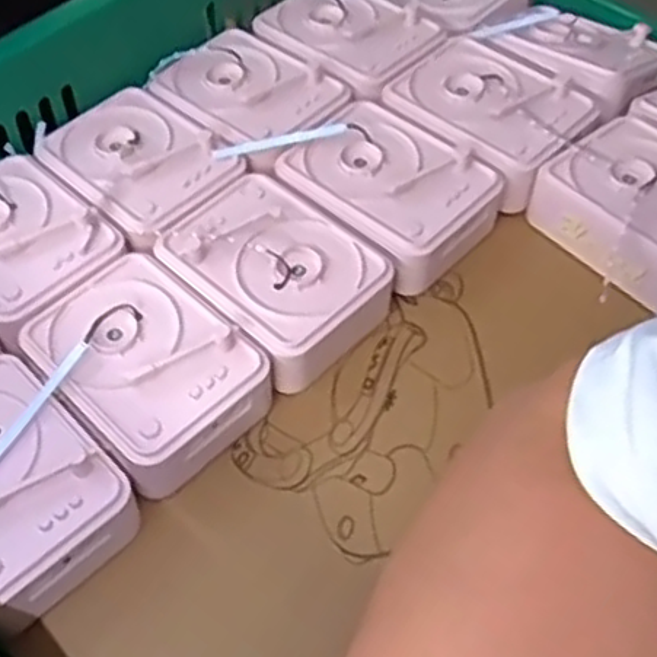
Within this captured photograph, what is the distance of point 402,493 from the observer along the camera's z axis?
1.616 ft

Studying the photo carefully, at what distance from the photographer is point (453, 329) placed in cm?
55.9

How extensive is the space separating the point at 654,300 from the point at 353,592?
255 mm

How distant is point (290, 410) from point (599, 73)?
1.099ft

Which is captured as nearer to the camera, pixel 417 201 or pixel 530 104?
pixel 417 201

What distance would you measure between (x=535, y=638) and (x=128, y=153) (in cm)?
41.4

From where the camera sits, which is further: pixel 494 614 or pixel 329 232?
pixel 329 232

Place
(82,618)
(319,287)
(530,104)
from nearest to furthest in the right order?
(82,618), (319,287), (530,104)

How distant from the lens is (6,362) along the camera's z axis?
0.489 meters

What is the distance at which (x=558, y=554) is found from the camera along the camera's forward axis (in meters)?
0.288

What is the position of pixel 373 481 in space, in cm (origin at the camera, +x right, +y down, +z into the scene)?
(2.3, 8.3, 49.7)

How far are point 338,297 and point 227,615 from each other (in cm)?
18.5

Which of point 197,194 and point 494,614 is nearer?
point 494,614

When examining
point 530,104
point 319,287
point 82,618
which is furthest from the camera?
point 530,104

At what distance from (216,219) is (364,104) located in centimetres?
14.8

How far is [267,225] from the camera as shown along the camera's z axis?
21.40 inches

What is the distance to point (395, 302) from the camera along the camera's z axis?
22.48 inches

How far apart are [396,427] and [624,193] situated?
0.206 metres

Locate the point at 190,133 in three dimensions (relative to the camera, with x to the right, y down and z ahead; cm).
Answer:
(-9.4, -13.2, 59.6)

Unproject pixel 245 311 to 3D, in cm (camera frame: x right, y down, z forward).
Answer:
(-4.9, -1.0, 51.2)

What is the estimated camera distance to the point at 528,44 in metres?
0.674

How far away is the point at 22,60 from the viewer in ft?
1.845

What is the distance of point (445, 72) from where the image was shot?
64.0 cm
